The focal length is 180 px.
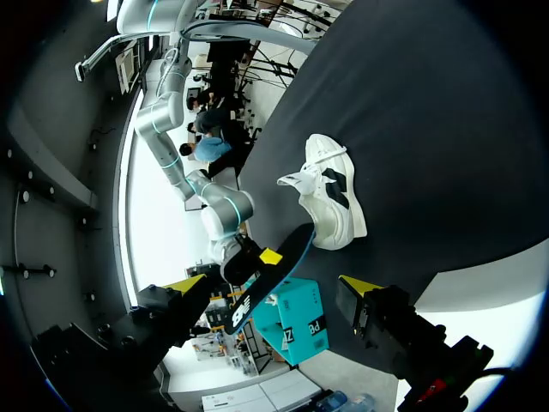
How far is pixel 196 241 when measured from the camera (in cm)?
310.6

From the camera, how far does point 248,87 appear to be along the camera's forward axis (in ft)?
9.677

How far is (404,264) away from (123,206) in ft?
11.739

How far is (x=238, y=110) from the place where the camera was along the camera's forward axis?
10.814 feet

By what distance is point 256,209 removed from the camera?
100.3 centimetres

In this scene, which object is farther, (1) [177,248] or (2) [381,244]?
(1) [177,248]

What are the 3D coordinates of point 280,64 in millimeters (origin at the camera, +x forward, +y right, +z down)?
(1186, 70, -1249)

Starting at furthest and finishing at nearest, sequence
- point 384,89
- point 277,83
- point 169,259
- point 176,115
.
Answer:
point 169,259 → point 277,83 → point 176,115 → point 384,89

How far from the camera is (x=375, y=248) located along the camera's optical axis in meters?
0.351

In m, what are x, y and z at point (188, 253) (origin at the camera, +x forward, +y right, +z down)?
(2.991, -1.540, 0.789)

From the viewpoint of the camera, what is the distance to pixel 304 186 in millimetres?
353

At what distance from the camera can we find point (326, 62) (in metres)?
0.371

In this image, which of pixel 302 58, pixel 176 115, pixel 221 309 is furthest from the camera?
pixel 221 309

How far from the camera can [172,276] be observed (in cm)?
276.5

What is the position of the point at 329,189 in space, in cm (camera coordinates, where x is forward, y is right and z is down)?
(36.8, 12.0, -4.4)

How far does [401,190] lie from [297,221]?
0.401 m

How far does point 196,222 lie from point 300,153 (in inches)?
120.08

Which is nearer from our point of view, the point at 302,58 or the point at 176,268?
the point at 302,58

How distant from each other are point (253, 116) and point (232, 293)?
2.829 metres

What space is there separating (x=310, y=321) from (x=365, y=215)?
15.36 inches

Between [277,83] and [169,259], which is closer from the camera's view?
[277,83]

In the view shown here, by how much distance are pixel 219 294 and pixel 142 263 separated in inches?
61.80

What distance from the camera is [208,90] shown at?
2.672 meters
